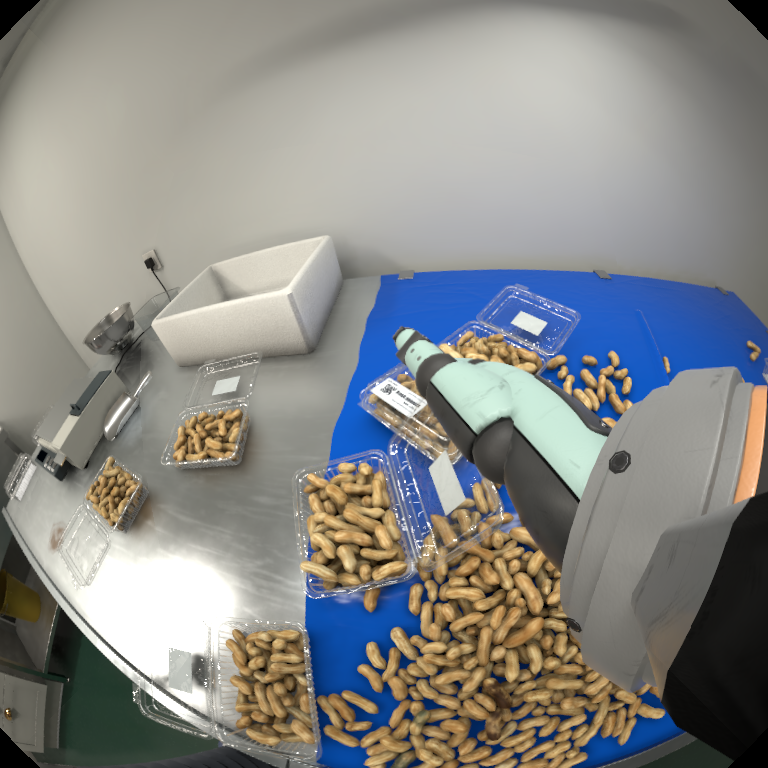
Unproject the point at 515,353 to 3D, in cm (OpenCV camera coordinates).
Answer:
(20.7, -4.8, 45.8)

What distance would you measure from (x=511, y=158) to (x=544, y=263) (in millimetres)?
323

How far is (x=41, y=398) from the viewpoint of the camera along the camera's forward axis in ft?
3.72

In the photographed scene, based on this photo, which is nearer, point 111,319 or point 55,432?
point 55,432

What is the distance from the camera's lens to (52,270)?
93.7cm

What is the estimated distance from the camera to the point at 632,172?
1.664 feet

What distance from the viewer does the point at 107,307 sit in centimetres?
110.9

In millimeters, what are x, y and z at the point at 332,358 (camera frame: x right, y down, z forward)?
(-102, -50, 606)

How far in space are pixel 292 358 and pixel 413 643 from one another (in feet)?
1.81

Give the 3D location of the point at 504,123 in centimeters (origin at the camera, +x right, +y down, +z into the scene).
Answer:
(29.1, -63.0, 52.4)

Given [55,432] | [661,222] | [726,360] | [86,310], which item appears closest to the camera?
[726,360]

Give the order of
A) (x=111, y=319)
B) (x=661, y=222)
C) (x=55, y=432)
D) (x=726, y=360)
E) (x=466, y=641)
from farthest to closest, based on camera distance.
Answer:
(x=111, y=319) > (x=661, y=222) > (x=55, y=432) > (x=726, y=360) > (x=466, y=641)

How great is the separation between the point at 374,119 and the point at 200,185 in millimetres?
565

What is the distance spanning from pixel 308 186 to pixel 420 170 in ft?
1.00

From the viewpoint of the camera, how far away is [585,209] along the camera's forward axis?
2.072ft

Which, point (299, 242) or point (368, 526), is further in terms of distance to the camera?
point (299, 242)

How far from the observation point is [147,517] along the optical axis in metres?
0.40

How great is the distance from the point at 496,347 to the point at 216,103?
96.8 cm

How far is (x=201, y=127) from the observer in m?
0.57

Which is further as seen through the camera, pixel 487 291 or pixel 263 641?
pixel 487 291

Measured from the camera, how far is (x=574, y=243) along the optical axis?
0.71 meters

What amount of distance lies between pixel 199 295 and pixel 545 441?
94.3cm

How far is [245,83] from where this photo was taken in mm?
482
